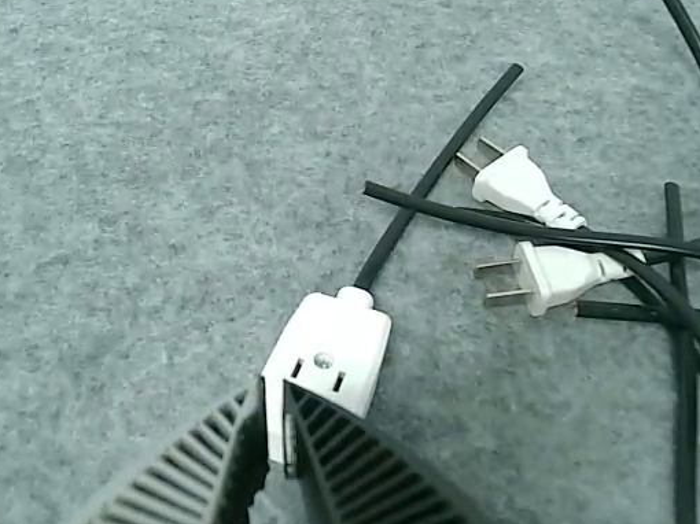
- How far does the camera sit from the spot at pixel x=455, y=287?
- About 21.0 cm.
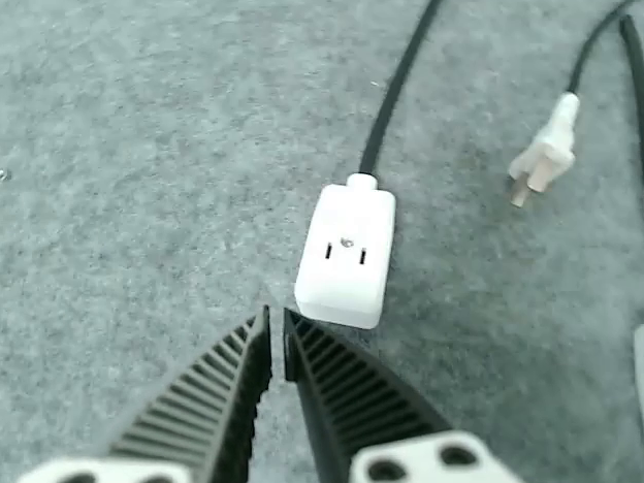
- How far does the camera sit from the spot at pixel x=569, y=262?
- About 17.2 cm.
